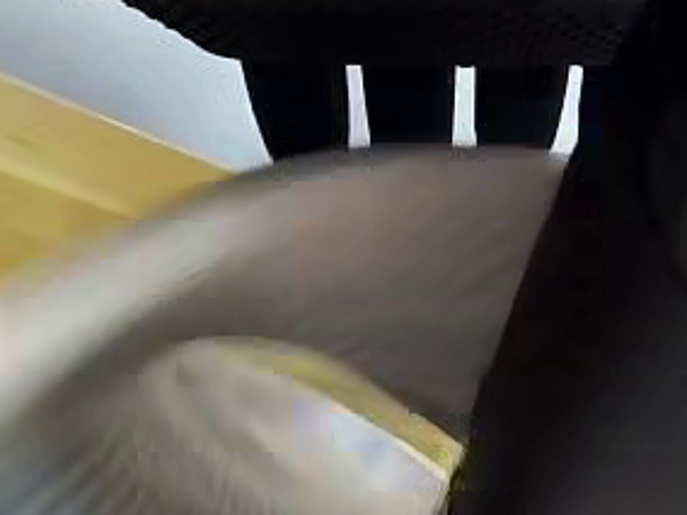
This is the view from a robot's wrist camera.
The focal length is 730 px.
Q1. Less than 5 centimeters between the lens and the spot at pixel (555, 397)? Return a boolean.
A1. false

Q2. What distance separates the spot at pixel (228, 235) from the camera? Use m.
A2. 0.083 meters

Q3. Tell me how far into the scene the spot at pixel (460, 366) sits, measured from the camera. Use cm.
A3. 8.3 centimeters

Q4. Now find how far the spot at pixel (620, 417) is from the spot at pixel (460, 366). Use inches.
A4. 0.9 inches

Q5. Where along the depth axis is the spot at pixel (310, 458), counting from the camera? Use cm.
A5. 12.0 centimeters

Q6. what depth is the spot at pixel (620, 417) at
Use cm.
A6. 6.1 centimeters

